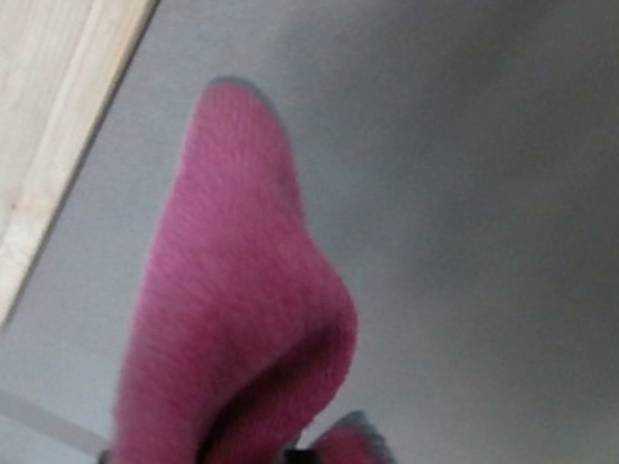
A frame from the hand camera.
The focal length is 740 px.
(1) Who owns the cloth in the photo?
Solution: Can't tell from the photo.
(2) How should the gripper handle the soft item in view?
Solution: Pinch a fold of it gently but firmly, and lift slowly so it doesn't slip or snag.
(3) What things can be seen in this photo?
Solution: A fuzzy pink cloth with a greyish edge, a plain grey surface, and a strip of light wood in the corner.
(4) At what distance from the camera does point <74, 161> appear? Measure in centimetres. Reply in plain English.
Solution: Point <74, 161> sits about 32.9 cm away.
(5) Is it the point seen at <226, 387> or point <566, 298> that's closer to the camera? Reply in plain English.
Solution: The point seen at <226, 387>, it seems.
